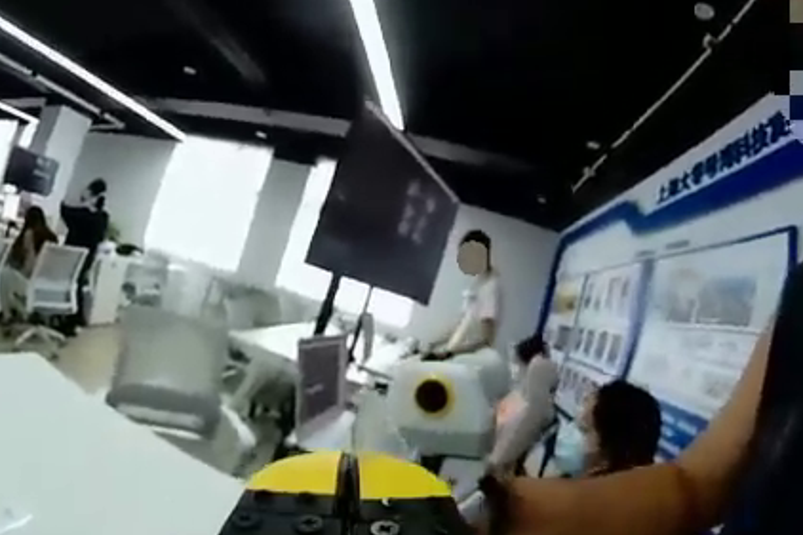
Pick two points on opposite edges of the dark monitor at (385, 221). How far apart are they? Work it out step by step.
Physical size: about 34.3 cm
Endpoints: (365, 282), (412, 145)
Apparent size = sqrt((412 - 365)^2 + (282 - 145)^2) = 145 px
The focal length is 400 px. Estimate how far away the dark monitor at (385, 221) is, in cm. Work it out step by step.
Distance from the camera = focal length * physical size / apparent size = 400 * 34.3 / 145 = 94.6 cm
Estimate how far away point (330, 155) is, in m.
4.989
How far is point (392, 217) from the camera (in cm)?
93.9
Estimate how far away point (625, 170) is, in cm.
249.6
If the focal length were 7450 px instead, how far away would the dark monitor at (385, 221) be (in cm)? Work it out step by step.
Distance from the camera = focal length * physical size / apparent size = 7450 * 34.3 / 145 = 1762.3 cm
